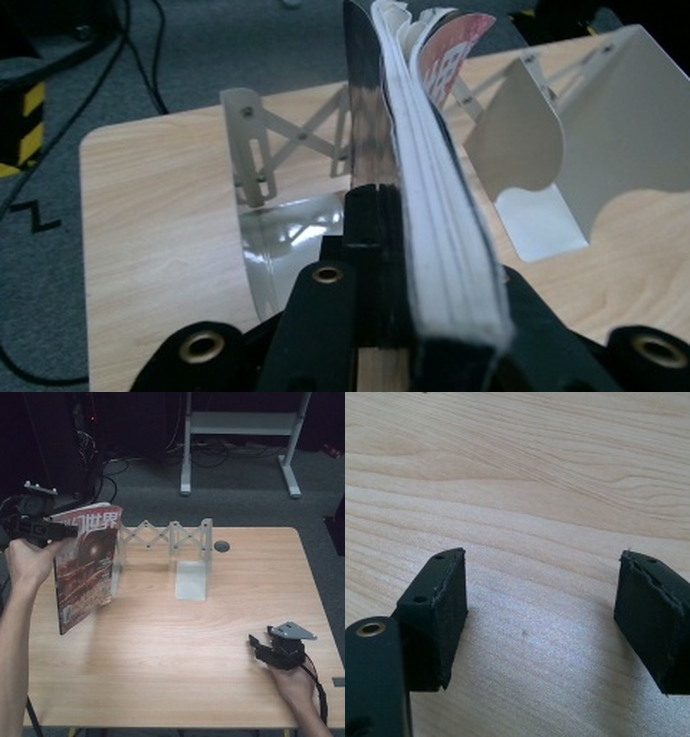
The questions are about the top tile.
**Question:** What's the camera's distance to the spot at x=39, y=21?
1. 512.5cm
2. 119.0cm
3. 246.9cm
**Answer:** 2

**Question:** Relative to the camera, is the spot at x=189, y=150 nearer than the spot at x=182, y=307?
1. Yes
2. No
**Answer:** 2

**Question:** Work out how far the spot at x=150, y=191 is from the spot at x=182, y=307.
1. 26.4cm
2. 55.6cm
3. 12.5cm
**Answer:** 3

**Question:** Which has the lower depth value, the spot at x=150, y=191 or the spot at x=537, y=177?
1. the spot at x=150, y=191
2. the spot at x=537, y=177
**Answer:** 2

**Question:** How far is the spot at x=110, y=14 from where the picture was taken?
1. 577.0cm
2. 209.6cm
3. 347.8cm
4. 126.4cm
**Answer:** 4

